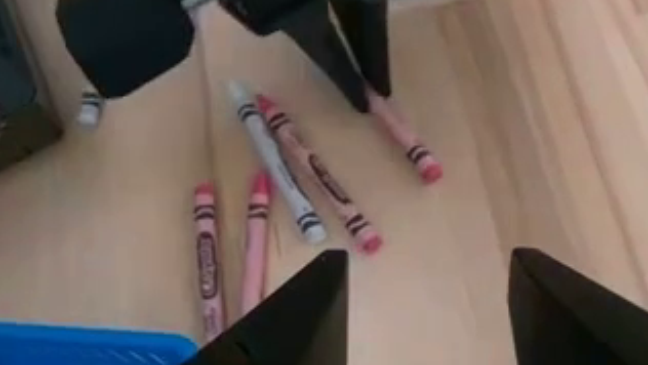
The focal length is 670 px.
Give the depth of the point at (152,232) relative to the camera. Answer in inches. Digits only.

11.8

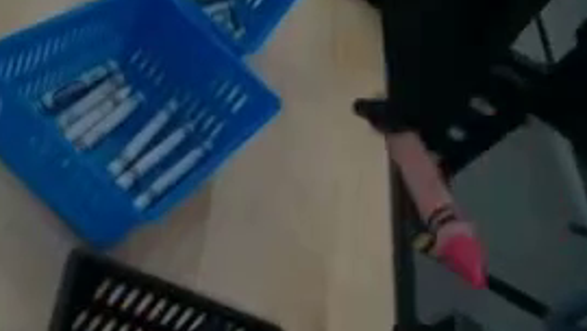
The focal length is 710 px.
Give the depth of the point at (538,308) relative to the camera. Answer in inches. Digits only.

88.2

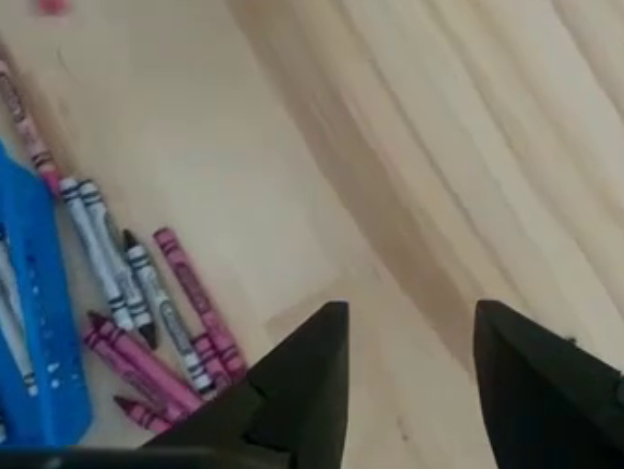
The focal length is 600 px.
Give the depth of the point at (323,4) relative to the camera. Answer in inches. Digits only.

12.2

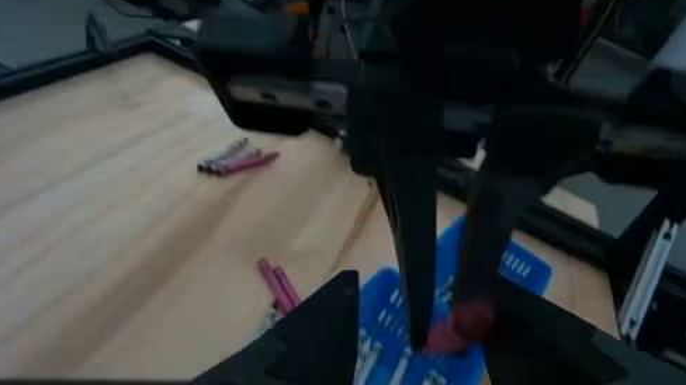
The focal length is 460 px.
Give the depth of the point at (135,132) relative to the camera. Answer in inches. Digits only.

20.9

